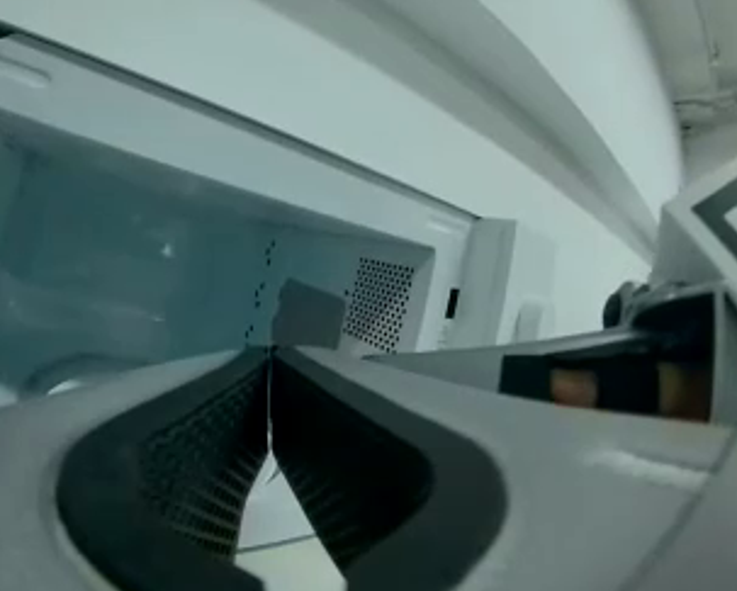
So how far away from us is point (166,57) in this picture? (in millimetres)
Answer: 357 mm
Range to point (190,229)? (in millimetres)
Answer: 382 mm
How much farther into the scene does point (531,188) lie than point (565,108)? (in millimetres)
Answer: 162 mm
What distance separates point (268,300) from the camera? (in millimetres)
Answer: 419 mm
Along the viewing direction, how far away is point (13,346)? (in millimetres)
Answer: 244 mm
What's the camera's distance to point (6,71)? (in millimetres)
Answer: 72 mm
